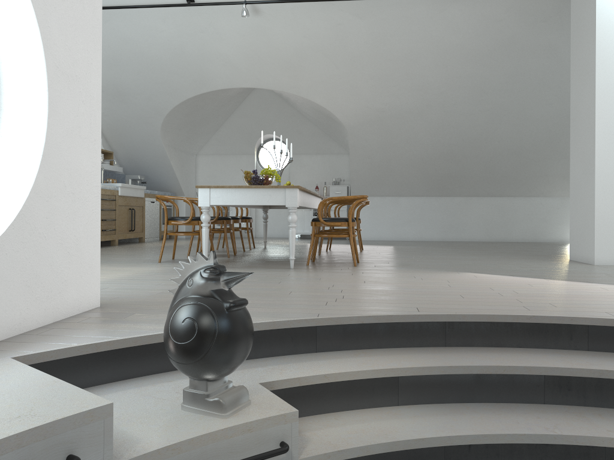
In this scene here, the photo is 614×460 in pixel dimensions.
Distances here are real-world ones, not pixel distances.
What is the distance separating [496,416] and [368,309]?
871mm

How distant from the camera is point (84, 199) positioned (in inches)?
110

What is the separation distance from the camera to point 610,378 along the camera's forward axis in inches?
94.5

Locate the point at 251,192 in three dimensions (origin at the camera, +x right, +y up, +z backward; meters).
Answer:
(-0.53, 0.21, -5.11)

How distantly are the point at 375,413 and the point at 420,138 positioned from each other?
7802 millimetres

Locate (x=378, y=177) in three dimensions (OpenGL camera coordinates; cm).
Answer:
(141, 72, -1053)

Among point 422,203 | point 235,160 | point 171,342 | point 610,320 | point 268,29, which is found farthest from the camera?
point 235,160

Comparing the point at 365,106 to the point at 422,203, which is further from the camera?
the point at 422,203

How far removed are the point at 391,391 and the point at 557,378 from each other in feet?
2.53

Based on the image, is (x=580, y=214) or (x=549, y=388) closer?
(x=549, y=388)

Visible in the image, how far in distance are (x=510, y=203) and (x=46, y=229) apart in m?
9.83

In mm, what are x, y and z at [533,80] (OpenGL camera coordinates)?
(3584, 2111, -8393)

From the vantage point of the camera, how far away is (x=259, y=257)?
6.48 m

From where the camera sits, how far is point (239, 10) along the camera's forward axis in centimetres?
775

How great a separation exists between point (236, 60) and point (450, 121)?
3.77 meters

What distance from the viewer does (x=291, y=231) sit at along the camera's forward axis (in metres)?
5.08

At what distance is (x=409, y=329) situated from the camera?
9.14ft

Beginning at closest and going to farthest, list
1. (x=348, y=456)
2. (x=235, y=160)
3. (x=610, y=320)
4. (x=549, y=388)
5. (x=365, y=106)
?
(x=348, y=456)
(x=549, y=388)
(x=610, y=320)
(x=365, y=106)
(x=235, y=160)

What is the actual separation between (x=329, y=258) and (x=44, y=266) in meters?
4.19

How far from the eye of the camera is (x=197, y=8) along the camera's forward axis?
25.5ft

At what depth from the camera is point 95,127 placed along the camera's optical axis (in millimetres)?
2906

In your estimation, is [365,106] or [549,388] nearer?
[549,388]

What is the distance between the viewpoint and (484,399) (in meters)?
2.46
